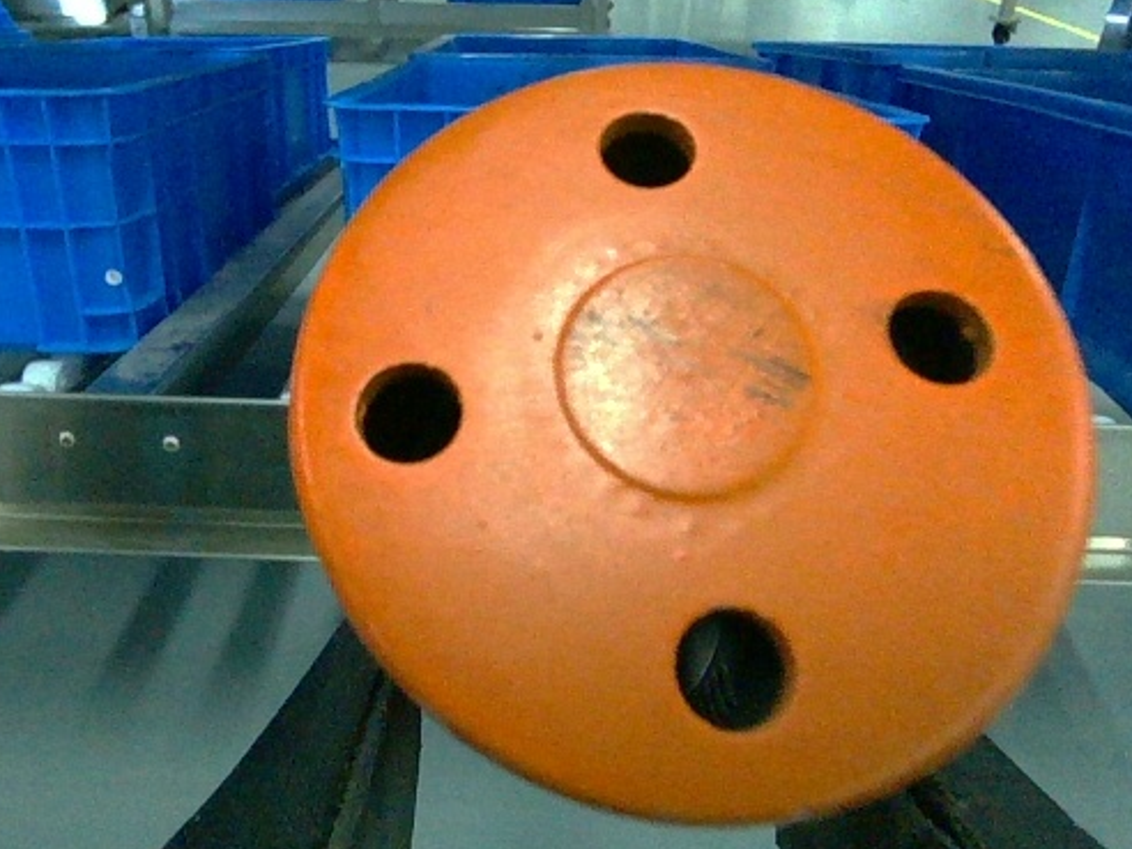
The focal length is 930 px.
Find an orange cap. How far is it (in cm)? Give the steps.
Position in the image: (686, 438)
Edge pixels: (692, 65), (692, 820)
Apparent size = 820 − 65 = 755 px
Actual size ≈ 6.3 cm
Depth = focal length × actual size ÷ apparent size = 930 × 6.3 ÷ 755 = 7.8 cm
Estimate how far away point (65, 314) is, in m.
0.571
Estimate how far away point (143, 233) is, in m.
0.584
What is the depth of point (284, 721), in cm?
7.9
